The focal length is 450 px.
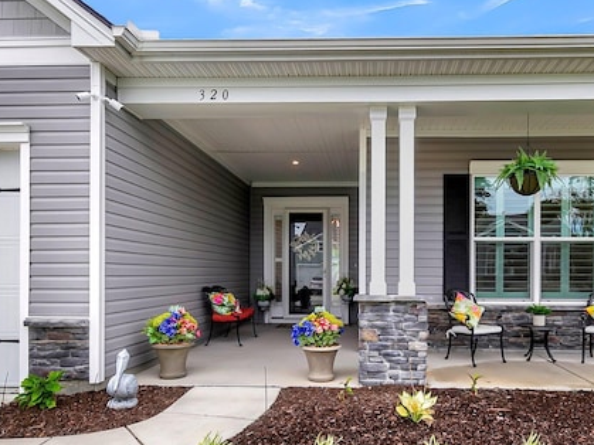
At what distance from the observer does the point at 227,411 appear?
352cm

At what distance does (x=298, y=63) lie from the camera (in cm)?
410

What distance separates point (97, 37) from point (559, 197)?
17.8ft

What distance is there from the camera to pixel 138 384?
3998 mm

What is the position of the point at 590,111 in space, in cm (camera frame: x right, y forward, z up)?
(296, 434, 112)

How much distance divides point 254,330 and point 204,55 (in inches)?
172

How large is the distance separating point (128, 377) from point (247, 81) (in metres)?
2.80

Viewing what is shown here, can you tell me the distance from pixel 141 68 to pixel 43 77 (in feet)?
2.85

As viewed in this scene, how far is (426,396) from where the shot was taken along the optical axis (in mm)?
3323

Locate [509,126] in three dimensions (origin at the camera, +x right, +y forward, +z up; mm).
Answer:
(2711, 5577, 1217)

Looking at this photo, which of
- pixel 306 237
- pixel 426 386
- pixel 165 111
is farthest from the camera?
pixel 306 237

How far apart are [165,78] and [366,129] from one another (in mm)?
2259

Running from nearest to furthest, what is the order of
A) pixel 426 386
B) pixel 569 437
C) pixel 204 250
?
pixel 569 437, pixel 426 386, pixel 204 250

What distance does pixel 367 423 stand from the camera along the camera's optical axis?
3110mm

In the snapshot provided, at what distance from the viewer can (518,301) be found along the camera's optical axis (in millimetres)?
5597

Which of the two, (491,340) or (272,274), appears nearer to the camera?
(491,340)

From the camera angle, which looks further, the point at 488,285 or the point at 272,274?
the point at 272,274

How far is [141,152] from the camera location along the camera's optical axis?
4.97 metres

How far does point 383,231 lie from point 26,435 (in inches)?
123

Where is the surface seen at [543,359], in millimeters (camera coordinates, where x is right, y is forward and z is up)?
(2913, 5031, -1614)

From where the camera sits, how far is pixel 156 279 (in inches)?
206

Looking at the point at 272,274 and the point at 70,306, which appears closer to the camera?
the point at 70,306

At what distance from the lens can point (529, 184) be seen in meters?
4.63
